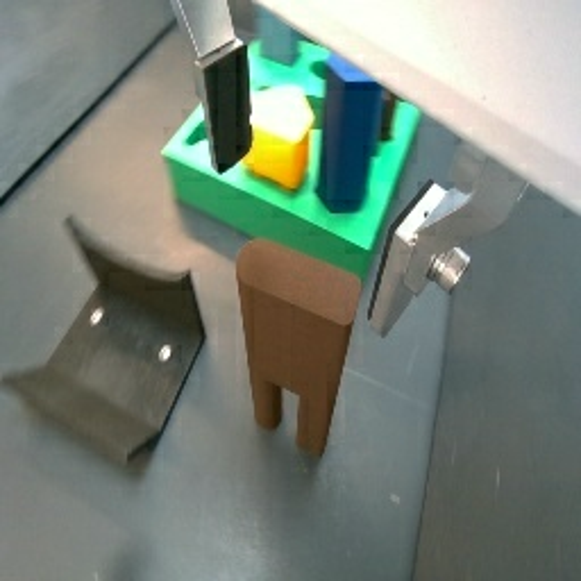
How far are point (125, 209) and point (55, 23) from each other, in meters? Approximately 0.248 m
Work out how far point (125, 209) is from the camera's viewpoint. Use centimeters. Approximately 40.6 cm
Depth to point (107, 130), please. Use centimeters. Approximately 47.2 cm
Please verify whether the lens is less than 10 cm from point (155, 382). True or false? False
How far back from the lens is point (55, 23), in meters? Approximately 0.475 m
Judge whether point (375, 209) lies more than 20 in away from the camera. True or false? False
